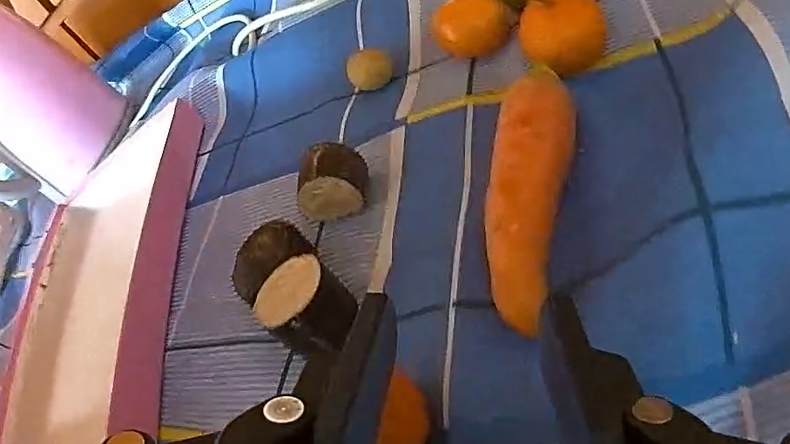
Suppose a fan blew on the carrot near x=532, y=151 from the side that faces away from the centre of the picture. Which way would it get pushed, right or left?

Left

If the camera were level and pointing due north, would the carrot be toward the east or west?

East

